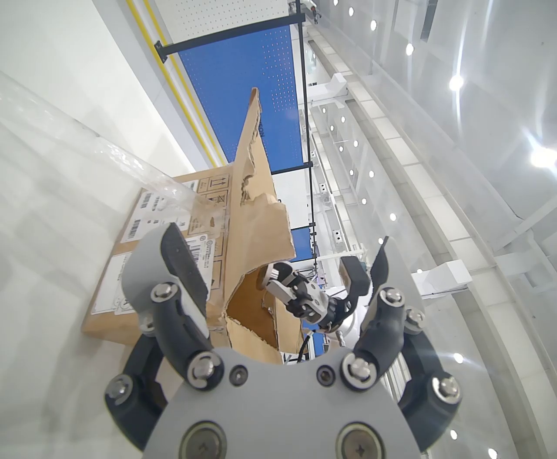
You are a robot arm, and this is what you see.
What's the camera's distance to the spot at pixel [320, 10], in feet? Digits only.
27.9

Could you estimate how much farther the spot at pixel [396, 227] is from the camera than the spot at pixel [125, 346], in feet? Digits only.
19.1

So how far away from us is the spot at pixel [406, 45] in this picture, in feet? Digits only.
18.4

How far is the spot at pixel [473, 431] from where the picture was taken, in feet? Digits only.
12.7

What's the depth of the spot at pixel [410, 97] in this frame, in feet? Digits only.
18.6

Report the depth value at the spot at pixel [84, 309]. Give it in feet. Digits only.
0.7

How far apart are the spot at pixel [396, 227] and the spot at pixel [320, 10] in real space, point to point, in feet? Digits only.
32.9

If you measured straight from the spot at pixel [84, 309] to the spot at pixel [406, 45] with a ruler, what would you get, in feet? Digits only.
28.0

